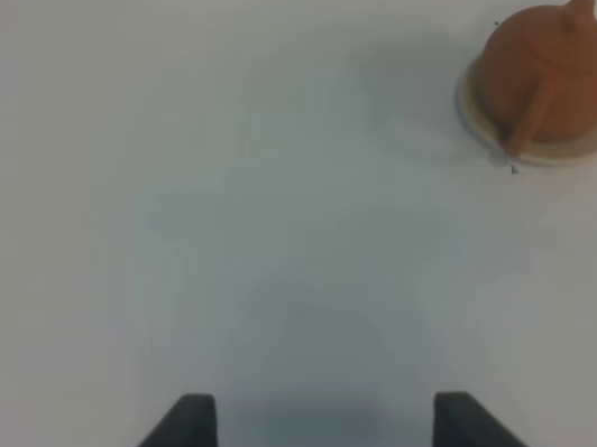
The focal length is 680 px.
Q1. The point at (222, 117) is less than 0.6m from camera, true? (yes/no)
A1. yes

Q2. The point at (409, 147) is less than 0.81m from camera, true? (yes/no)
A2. yes

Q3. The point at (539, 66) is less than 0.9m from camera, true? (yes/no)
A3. yes

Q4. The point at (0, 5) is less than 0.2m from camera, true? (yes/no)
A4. no

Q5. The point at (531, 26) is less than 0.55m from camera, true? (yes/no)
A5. yes

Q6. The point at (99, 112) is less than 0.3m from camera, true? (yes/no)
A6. no

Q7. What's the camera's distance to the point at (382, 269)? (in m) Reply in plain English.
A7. It's roughly 0.378m from the lens.

